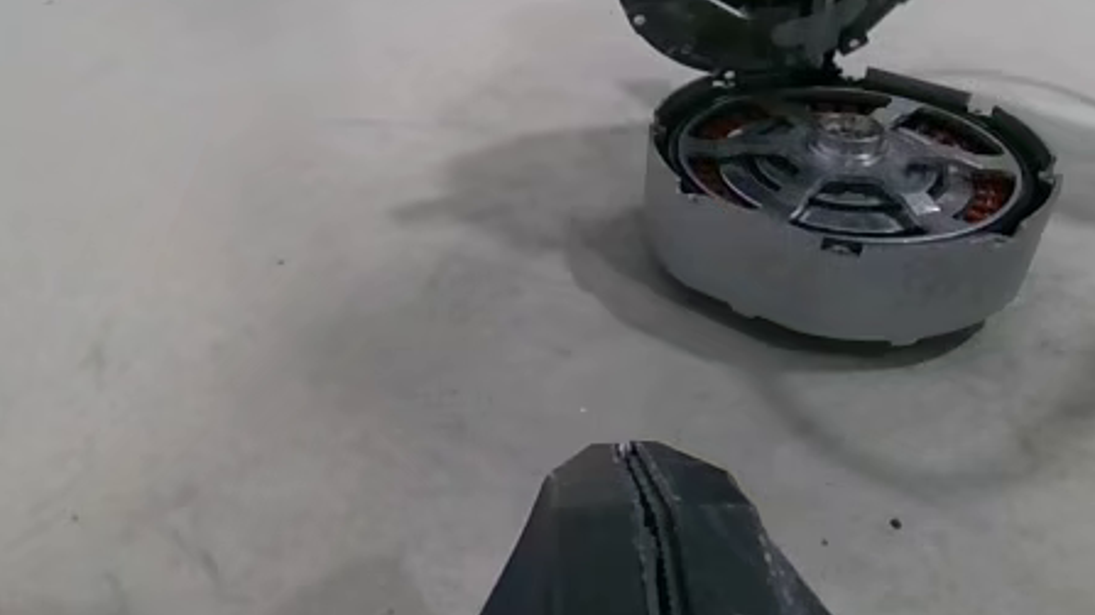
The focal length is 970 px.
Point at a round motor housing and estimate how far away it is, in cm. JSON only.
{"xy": [870, 207], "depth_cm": 19.3}
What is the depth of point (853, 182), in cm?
19.8
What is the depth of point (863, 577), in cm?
15.1
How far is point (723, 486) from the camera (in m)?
0.086
